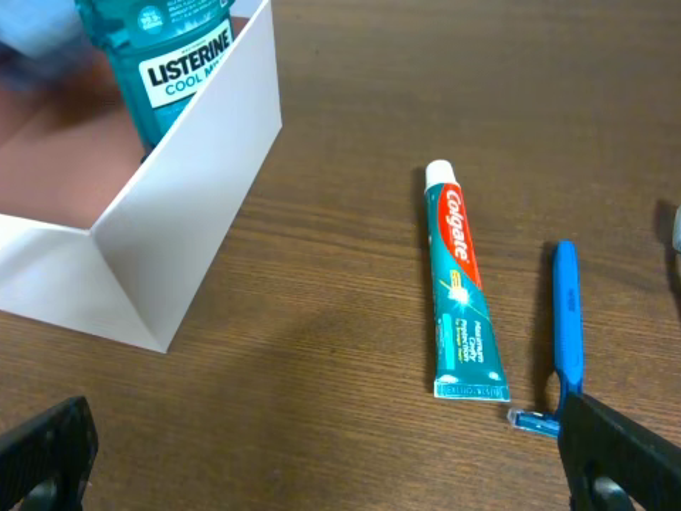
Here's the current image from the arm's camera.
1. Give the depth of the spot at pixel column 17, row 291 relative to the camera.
I'd estimate 0.209 metres.
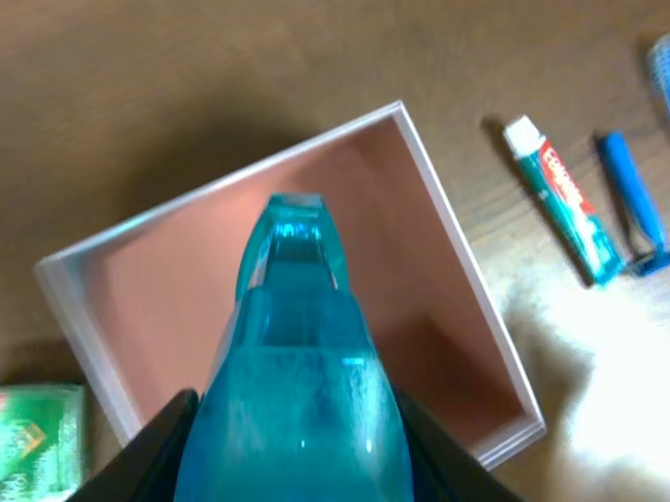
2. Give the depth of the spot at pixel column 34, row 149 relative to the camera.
I'd estimate 0.279 metres.
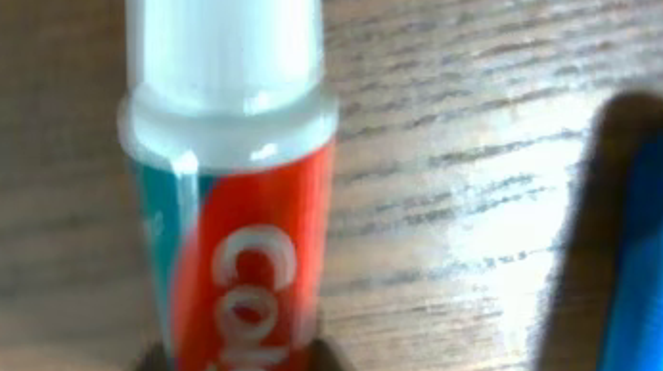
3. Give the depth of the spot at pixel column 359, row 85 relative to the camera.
I'd estimate 0.082 metres.
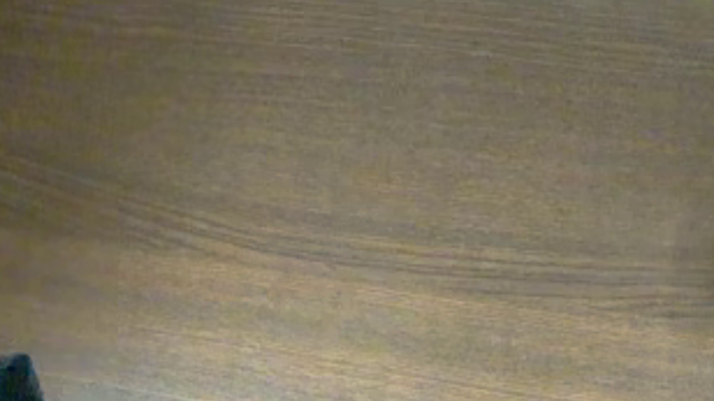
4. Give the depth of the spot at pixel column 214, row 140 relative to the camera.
I'd estimate 0.589 metres.
